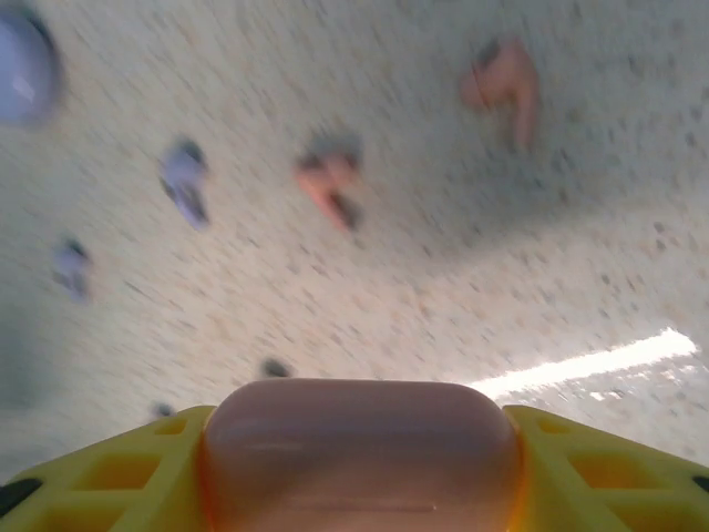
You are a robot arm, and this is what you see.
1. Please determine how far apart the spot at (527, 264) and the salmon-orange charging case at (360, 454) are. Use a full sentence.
The straight-line distance between the spot at (527, 264) and the salmon-orange charging case at (360, 454) is 10 cm.
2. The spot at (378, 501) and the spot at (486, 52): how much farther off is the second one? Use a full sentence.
From the camera, the spot at (486, 52) is more distant than the spot at (378, 501) by 6 cm.
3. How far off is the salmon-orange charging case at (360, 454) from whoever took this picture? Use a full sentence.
From where the picture was taken, the salmon-orange charging case at (360, 454) is about 7 cm away.
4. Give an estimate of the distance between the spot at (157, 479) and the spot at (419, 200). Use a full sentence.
Between the spot at (157, 479) and the spot at (419, 200), the distance is 12 cm.
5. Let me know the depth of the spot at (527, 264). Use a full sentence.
The depth of the spot at (527, 264) is 15 cm.
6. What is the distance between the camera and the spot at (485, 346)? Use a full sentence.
The scene depth at the spot at (485, 346) is 16 cm.
